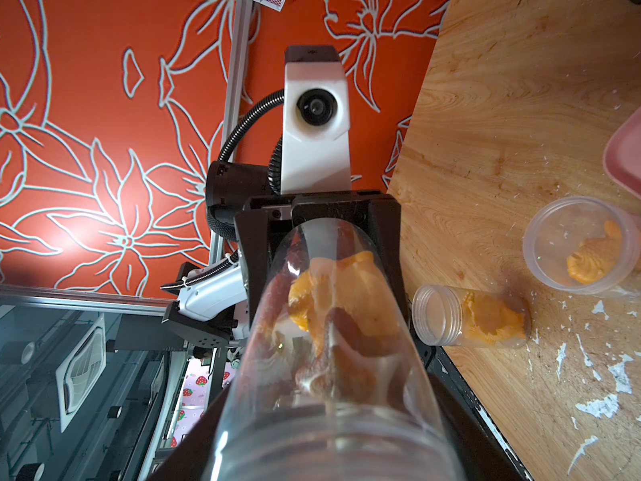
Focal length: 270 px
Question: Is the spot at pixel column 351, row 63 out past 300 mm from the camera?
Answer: Yes

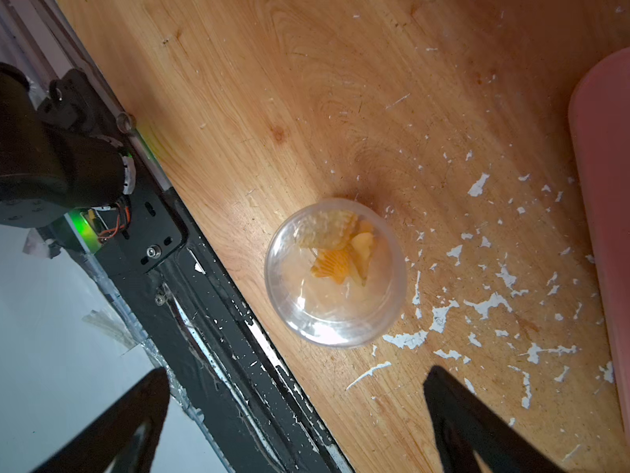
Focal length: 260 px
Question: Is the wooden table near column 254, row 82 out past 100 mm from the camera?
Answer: Yes

